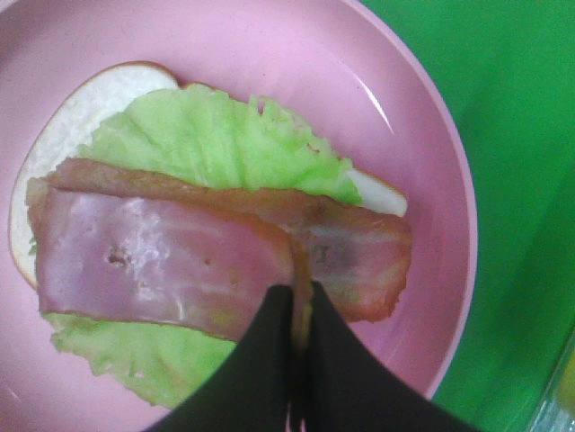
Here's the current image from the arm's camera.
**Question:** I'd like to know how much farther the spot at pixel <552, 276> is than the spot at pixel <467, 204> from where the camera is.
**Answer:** 1.7 inches

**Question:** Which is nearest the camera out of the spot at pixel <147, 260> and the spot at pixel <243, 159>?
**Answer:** the spot at pixel <147, 260>

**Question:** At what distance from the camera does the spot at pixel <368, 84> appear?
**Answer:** 7.2 inches

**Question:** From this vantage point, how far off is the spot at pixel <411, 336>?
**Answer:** 7.2 inches

